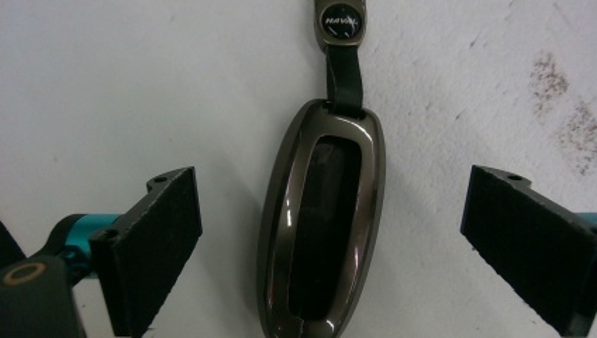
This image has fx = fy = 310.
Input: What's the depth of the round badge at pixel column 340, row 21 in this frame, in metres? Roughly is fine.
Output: 0.12 metres
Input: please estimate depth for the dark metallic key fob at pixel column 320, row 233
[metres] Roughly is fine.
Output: 0.11 metres
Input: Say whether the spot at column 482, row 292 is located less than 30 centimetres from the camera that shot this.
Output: Yes
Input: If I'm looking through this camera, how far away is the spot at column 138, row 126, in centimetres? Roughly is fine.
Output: 12 centimetres
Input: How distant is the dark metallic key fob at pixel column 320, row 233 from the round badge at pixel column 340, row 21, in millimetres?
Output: 81 millimetres
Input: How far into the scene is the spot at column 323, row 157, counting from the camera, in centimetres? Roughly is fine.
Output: 11 centimetres
